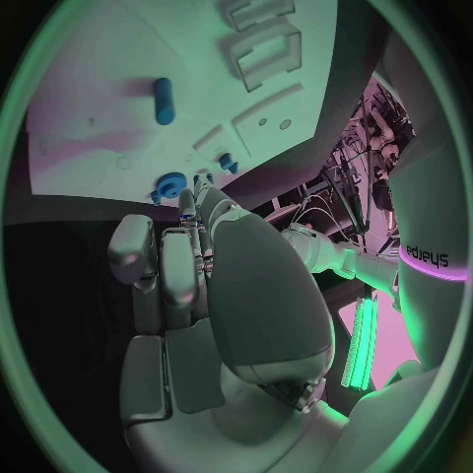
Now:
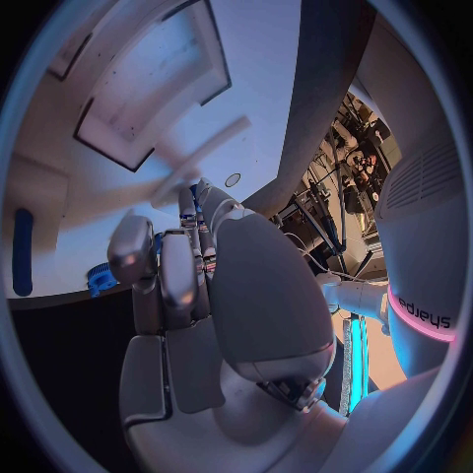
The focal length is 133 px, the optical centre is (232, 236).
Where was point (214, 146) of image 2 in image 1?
[281, 95]
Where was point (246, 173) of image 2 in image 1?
[294, 123]
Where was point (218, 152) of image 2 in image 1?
[282, 100]
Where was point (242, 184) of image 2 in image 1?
[289, 132]
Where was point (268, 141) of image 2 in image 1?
[311, 102]
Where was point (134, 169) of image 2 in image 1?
[247, 89]
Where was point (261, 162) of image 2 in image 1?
[305, 117]
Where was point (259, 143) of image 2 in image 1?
[306, 102]
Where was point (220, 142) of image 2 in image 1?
[285, 94]
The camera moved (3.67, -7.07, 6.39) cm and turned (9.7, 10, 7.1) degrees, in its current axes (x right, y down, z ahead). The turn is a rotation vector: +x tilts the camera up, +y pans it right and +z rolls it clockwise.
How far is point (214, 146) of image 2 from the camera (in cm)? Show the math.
In image 1: (281, 95)
Lens distortion: too large to triangulate
Estimated depth ~ 9.9 cm
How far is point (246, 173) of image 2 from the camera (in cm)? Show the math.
In image 1: (294, 123)
Lens distortion: too large to triangulate
Estimated depth ~ 16.8 cm
